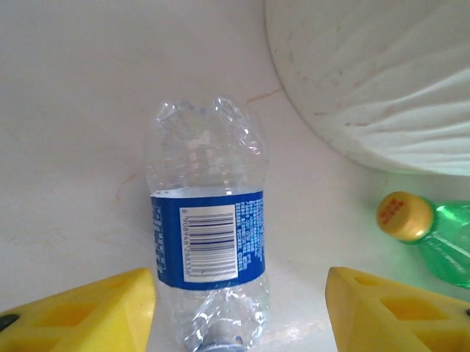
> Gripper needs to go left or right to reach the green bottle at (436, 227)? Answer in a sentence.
The answer is right.
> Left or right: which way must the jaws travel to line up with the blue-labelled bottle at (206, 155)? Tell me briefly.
Going by the photo, left.
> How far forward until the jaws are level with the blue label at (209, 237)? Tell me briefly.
Around 0.03 metres forward.
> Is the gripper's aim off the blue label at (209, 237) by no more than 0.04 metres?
yep
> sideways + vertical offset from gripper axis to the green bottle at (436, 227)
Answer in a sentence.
Move 0.12 metres right and 0.03 metres down.
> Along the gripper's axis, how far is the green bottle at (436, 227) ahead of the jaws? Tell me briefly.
0.08 metres or so.
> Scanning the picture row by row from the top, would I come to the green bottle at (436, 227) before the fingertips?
Yep.
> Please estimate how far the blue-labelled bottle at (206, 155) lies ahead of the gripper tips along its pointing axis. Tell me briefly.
Approx. 0.05 metres.
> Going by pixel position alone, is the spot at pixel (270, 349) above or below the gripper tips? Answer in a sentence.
In the picture, the spot at pixel (270, 349) is below the gripper tips.
